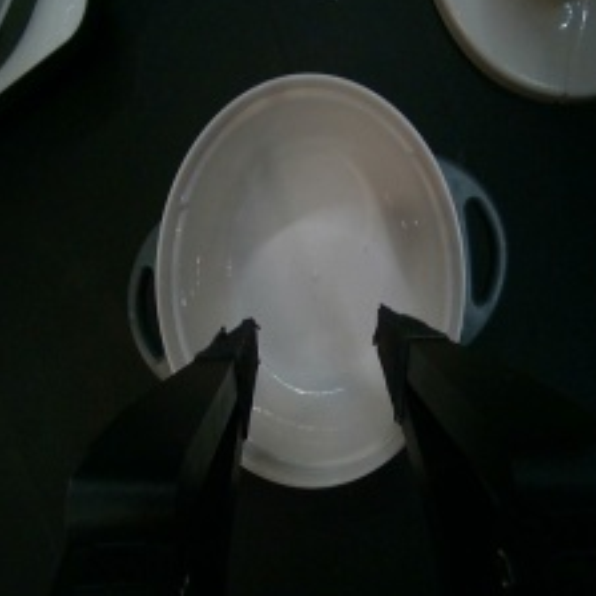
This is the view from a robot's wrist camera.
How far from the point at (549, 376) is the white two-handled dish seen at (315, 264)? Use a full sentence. The segment joining the white two-handled dish seen at (315, 264) and the point at (549, 376) has a length of 0.119 m.
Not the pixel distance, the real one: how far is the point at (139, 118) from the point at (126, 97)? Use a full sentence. The segment joining the point at (139, 118) and the point at (126, 97) has a length of 0.011 m.
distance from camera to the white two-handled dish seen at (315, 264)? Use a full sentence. The z-distance from the camera to the white two-handled dish seen at (315, 264) is 0.200 m.
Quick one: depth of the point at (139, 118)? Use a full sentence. The point at (139, 118) appears at a camera distance of 0.212 m.
